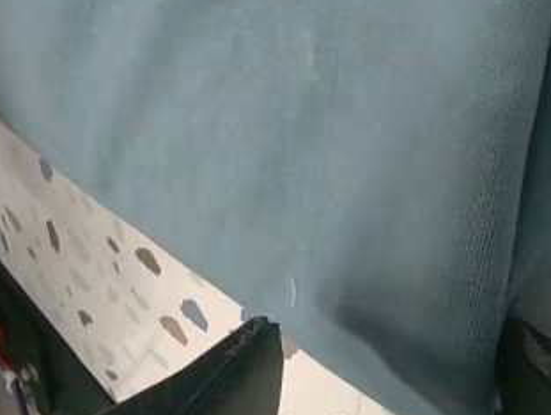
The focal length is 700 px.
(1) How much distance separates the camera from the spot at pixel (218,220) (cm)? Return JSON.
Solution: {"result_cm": 19.4}
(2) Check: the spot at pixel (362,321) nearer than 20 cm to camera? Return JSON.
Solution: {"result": true}
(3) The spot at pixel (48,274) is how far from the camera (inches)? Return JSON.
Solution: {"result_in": 16.2}
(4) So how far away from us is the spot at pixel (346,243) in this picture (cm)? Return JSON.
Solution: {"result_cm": 15.5}
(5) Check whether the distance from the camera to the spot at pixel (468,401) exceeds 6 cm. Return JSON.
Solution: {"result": true}
